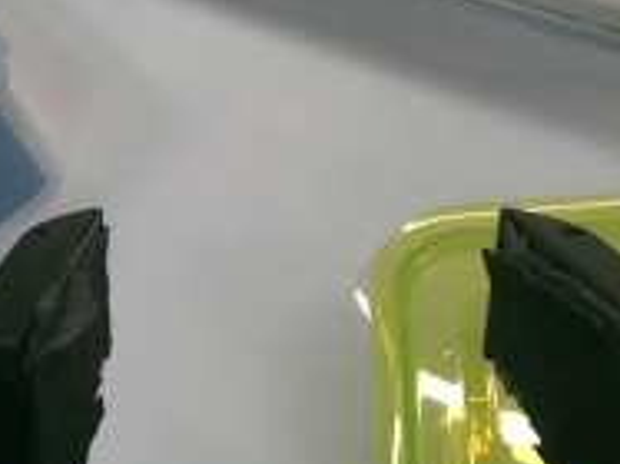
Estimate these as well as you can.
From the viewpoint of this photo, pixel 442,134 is 263 mm away.
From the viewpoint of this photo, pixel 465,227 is 182 mm away.
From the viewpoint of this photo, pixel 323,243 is 246 mm away.
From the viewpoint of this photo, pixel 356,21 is 298 mm away.
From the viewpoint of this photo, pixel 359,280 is 237 mm away.
